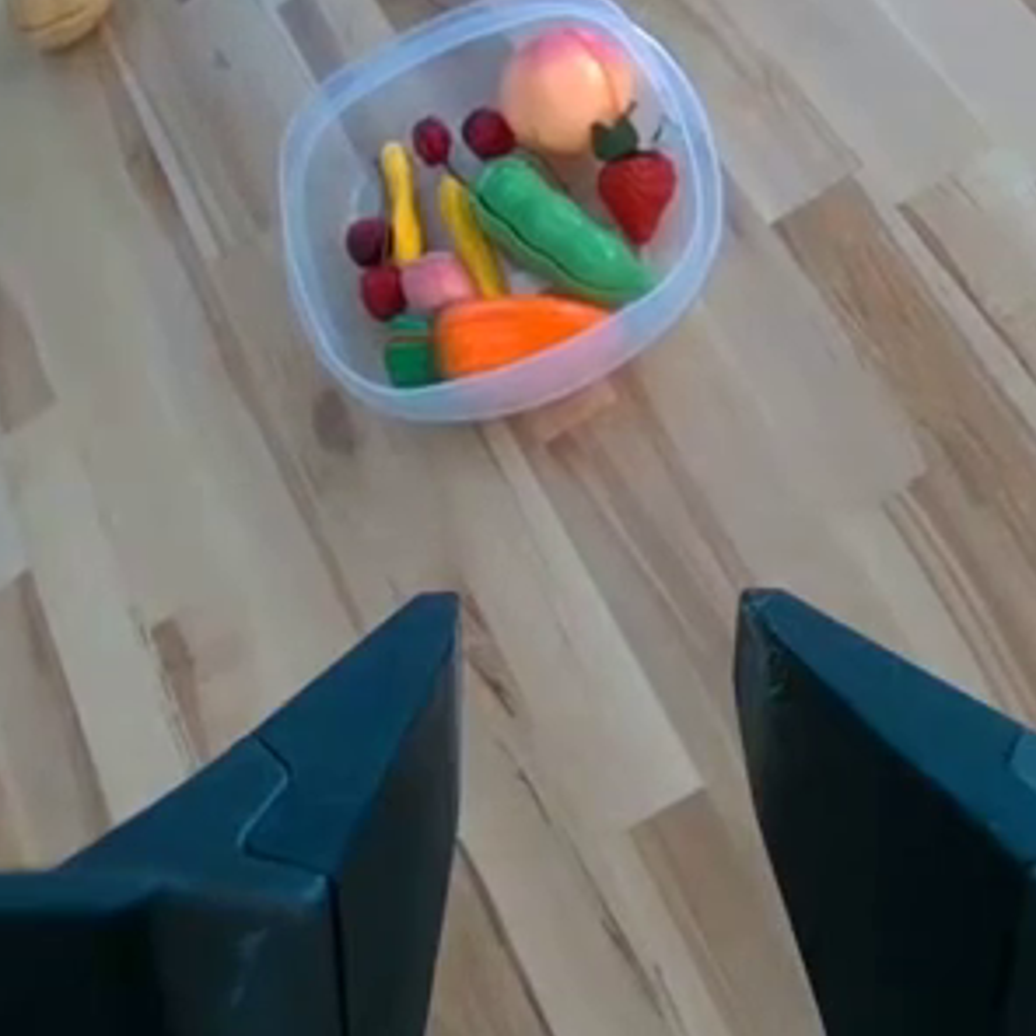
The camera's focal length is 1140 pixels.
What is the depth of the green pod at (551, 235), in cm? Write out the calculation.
True size: about 7.8 cm
Edge pixels: (481, 178), (631, 299)
Apparent size = sqrt((631 - 481)^2 + (299 - 178)^2) = 193 px
Distance = focal length * true size / apparent size = 1140 * 7.8 / 193 = 46.1 cm
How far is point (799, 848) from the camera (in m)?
0.089
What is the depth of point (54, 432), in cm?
53.5
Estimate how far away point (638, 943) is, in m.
0.395
